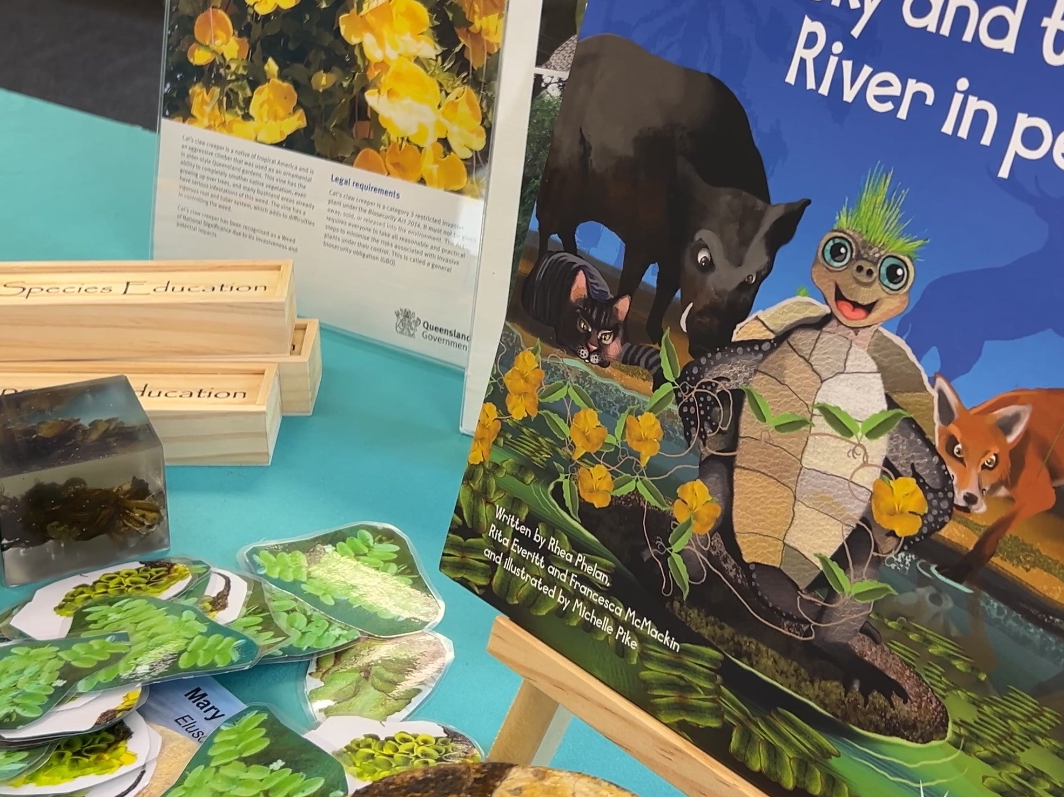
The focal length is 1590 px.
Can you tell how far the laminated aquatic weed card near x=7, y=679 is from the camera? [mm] The laminated aquatic weed card near x=7, y=679 is at a depth of 509 millimetres.
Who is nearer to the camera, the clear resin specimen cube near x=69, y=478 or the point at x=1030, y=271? The clear resin specimen cube near x=69, y=478 and the point at x=1030, y=271 differ in depth, and the closer of them is the point at x=1030, y=271.
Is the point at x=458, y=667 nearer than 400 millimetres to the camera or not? No.
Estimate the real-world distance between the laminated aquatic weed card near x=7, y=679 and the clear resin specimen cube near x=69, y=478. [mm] Straight-line distance, the laminated aquatic weed card near x=7, y=679 to the clear resin specimen cube near x=69, y=478: 82 millimetres.
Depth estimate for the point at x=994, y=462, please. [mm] The distance between the lens and the point at x=994, y=462 is 357 millimetres.
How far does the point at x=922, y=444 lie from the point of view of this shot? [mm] The camera sees the point at x=922, y=444 at a depth of 366 millimetres.
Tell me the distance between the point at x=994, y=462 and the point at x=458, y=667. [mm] The distance from the point at x=994, y=462 to the point at x=458, y=667 is 253 millimetres.
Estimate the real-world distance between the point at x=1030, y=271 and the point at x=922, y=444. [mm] From the point at x=1030, y=271 to the point at x=922, y=444 it is 48 millimetres.
